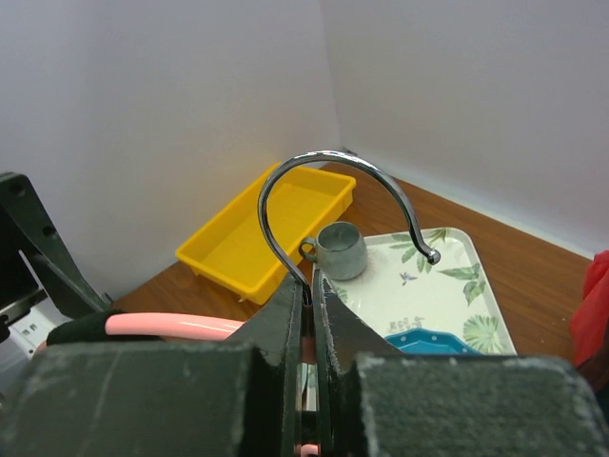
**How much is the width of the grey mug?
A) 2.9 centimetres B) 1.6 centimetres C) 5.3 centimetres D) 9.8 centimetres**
D) 9.8 centimetres

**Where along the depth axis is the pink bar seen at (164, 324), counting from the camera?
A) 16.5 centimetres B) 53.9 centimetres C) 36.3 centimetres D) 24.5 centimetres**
A) 16.5 centimetres

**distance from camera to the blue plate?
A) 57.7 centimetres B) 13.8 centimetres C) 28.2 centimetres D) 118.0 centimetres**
A) 57.7 centimetres

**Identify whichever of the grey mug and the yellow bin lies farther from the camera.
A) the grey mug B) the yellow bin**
B) the yellow bin

